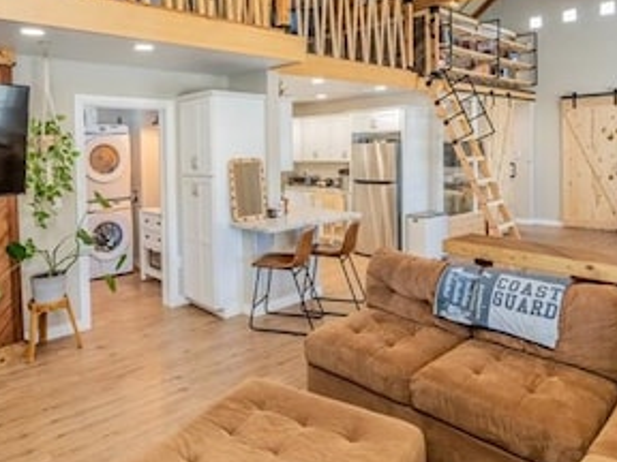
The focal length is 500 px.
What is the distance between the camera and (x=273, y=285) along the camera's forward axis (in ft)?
16.6

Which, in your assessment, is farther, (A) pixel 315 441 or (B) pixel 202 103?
(B) pixel 202 103

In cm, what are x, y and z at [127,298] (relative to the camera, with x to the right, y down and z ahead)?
(-191, 65, 530)

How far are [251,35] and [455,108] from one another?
12.0 ft

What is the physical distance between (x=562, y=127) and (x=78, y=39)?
8.76 metres

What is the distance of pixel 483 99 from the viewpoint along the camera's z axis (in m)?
8.20

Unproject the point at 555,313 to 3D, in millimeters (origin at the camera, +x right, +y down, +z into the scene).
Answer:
(1184, 366, 2608)

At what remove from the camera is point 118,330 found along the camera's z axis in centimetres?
440

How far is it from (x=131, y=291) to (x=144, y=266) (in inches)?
20.2

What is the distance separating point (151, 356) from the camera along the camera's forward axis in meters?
3.90

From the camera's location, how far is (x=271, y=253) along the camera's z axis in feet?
15.6

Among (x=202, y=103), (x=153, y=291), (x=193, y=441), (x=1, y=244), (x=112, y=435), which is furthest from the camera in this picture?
(x=153, y=291)

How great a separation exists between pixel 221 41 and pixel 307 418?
2526 mm

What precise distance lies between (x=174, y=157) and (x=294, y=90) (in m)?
2.21

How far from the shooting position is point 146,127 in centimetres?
597

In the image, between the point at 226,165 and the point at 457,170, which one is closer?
the point at 226,165

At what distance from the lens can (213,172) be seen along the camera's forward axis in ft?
14.8

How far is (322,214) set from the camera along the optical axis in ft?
16.4

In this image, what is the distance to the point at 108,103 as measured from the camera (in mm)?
4248

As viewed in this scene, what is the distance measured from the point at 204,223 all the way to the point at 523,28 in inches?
314

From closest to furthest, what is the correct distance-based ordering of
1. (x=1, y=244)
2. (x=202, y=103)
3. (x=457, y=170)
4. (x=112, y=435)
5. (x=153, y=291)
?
(x=112, y=435), (x=1, y=244), (x=202, y=103), (x=153, y=291), (x=457, y=170)

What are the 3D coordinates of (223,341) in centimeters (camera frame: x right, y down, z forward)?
(-71, 85, 423)

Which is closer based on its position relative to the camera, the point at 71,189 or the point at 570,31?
the point at 71,189
